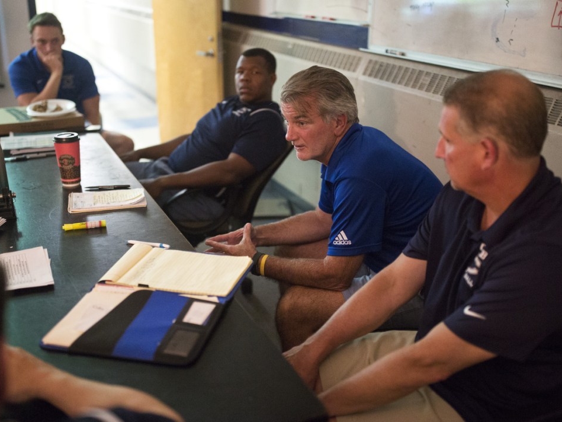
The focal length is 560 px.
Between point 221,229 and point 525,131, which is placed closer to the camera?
point 525,131

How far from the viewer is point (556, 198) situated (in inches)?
44.9

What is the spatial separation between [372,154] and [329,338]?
636mm

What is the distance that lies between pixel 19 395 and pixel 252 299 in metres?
2.01

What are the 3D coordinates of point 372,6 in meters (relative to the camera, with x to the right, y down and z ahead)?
(0.48, -1.08, 2.94)

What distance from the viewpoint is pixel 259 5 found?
4234mm

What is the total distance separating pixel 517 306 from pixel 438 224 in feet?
1.22

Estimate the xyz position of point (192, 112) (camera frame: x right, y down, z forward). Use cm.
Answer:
(-74, -83, 467)

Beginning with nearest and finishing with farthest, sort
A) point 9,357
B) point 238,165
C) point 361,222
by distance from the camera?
point 9,357 → point 361,222 → point 238,165

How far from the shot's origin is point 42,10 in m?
13.2

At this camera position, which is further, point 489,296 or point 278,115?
point 278,115

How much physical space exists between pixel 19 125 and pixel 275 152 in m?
1.38

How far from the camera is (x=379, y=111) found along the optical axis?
293 cm

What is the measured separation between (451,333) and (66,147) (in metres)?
1.54

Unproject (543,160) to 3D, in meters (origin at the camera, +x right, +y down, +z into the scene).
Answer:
(0.57, -0.11, 1.21)

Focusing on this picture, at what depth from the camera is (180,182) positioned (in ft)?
9.05

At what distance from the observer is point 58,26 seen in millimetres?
3659

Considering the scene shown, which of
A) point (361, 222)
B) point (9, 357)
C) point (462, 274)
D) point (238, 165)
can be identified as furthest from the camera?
point (238, 165)

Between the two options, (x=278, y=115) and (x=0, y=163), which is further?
(x=278, y=115)

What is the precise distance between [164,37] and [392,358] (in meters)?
4.00

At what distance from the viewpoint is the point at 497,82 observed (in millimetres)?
1123

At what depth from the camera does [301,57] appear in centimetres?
365

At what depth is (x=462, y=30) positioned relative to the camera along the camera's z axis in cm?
236
